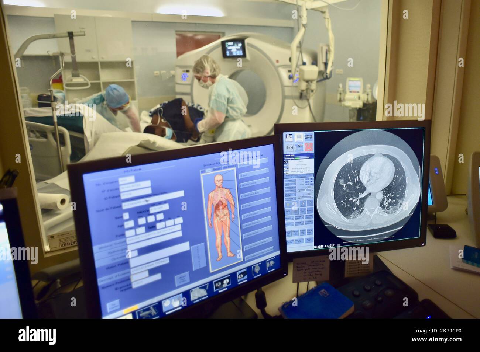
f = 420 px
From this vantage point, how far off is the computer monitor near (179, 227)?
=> 84.2 centimetres
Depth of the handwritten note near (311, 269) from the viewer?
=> 106.4 centimetres
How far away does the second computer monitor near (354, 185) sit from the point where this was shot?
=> 105.7 centimetres
